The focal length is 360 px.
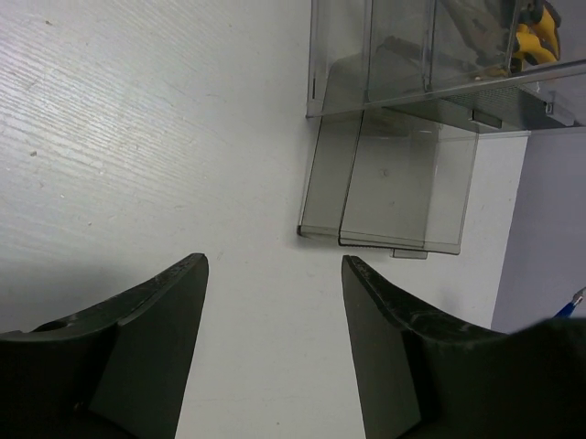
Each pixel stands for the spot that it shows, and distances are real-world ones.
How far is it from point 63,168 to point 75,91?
44 mm

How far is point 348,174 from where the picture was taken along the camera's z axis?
289mm

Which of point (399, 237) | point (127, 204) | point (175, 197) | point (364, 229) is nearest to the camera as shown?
point (127, 204)

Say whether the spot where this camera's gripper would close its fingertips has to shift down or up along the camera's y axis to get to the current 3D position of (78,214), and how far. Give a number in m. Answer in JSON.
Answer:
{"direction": "up", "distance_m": 0.022}

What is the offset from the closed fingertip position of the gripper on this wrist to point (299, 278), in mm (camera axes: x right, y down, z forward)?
(18, 34, 182)

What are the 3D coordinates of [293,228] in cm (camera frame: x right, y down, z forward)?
(0.7, 0.5, 32.0)

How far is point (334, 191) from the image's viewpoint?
0.298 meters

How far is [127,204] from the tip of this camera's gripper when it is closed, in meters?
0.124

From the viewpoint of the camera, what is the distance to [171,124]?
238 mm

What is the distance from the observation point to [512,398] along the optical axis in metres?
0.041

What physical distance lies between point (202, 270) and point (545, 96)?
26.4 centimetres

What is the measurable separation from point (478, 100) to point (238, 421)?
1.032 ft

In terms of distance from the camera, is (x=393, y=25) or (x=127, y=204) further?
(x=393, y=25)

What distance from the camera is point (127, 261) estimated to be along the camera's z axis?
227mm

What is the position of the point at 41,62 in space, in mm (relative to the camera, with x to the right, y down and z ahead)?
(-129, -85, 188)

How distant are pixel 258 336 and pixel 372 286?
220mm

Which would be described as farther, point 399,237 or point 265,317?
point 399,237

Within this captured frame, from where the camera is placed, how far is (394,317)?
0.082 meters

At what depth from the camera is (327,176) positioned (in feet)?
1.006

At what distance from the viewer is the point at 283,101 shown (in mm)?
300

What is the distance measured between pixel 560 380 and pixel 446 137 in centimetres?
50.3

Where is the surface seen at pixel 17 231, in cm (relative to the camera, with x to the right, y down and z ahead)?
(-14.2, 0.5, 18.8)

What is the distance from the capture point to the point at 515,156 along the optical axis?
0.704m

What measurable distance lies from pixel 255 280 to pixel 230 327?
42mm

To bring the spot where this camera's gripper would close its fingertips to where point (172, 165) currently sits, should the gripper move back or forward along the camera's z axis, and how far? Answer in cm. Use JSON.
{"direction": "forward", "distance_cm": 9.2}

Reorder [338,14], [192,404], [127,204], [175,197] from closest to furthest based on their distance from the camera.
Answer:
1. [127,204]
2. [175,197]
3. [192,404]
4. [338,14]
